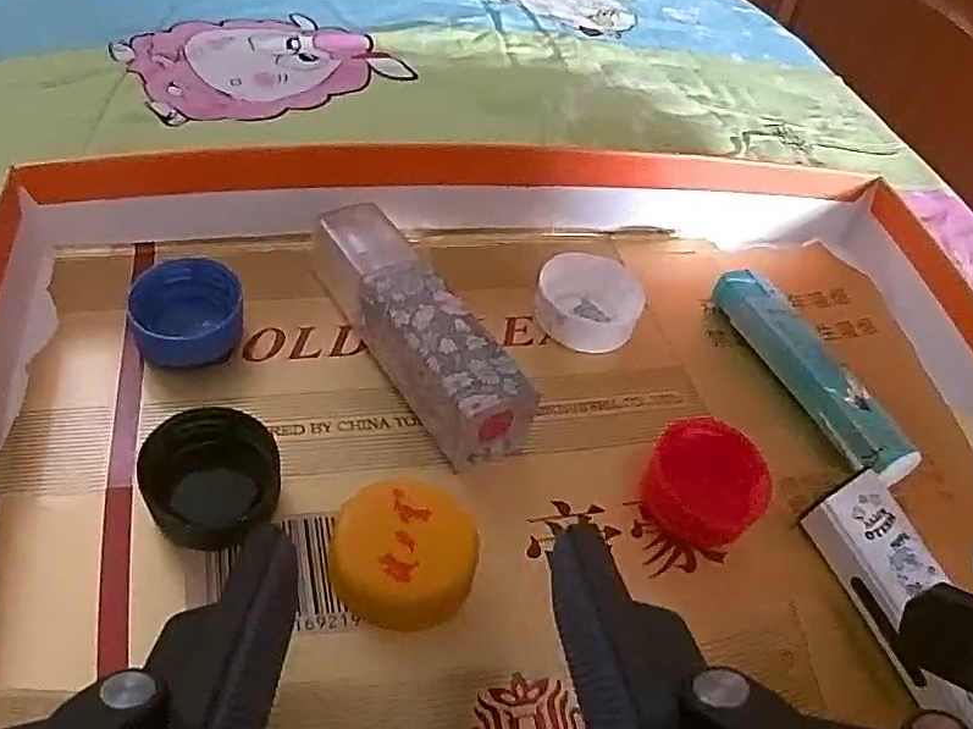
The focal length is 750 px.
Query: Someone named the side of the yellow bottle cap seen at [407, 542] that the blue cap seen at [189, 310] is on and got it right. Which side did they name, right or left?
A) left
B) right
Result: A) left
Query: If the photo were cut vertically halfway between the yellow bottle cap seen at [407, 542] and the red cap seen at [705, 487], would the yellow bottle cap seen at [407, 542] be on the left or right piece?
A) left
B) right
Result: A) left
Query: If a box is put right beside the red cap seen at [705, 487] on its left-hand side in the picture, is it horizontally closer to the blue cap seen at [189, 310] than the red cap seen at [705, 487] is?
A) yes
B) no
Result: A) yes
